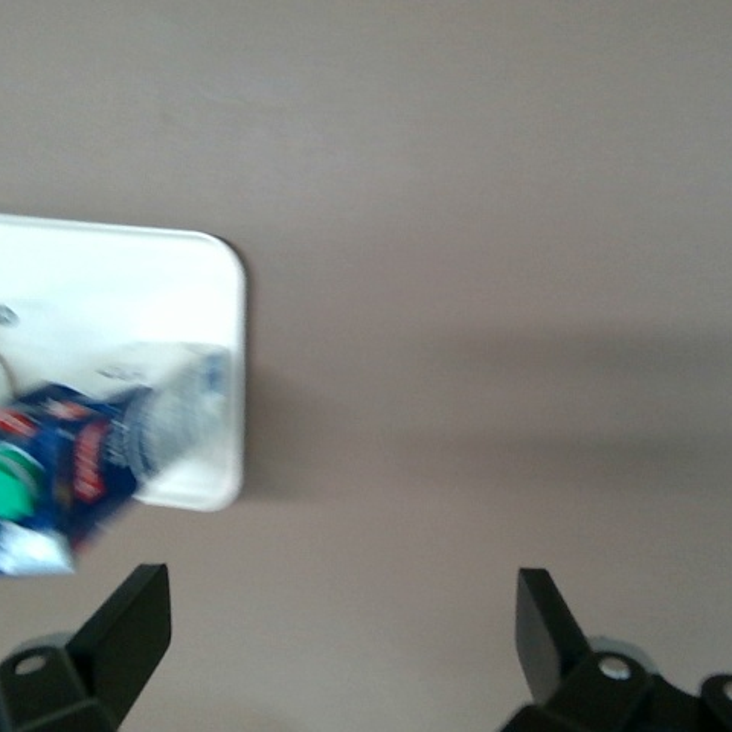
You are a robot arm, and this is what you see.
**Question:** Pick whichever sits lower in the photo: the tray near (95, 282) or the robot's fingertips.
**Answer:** the robot's fingertips

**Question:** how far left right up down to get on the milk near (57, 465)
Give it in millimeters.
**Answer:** left: 145, up: 0

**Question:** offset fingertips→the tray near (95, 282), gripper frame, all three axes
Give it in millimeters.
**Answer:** left: 211, up: 91, forward: 302

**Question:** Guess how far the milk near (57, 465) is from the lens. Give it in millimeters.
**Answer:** 277

